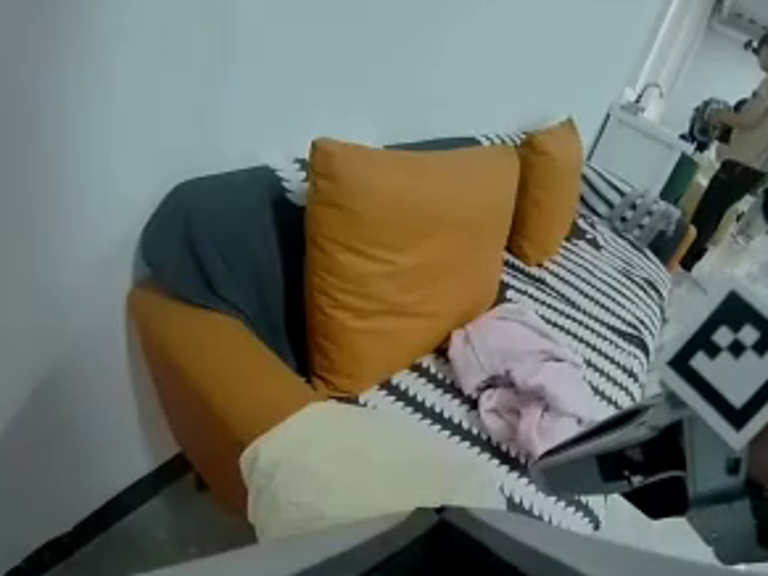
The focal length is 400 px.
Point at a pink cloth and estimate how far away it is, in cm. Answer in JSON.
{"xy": [518, 373], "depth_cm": 60.2}
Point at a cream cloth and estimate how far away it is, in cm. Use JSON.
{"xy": [360, 468], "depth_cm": 32.4}
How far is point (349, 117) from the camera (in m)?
0.62
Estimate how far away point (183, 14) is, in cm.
32.1
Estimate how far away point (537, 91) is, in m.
1.15
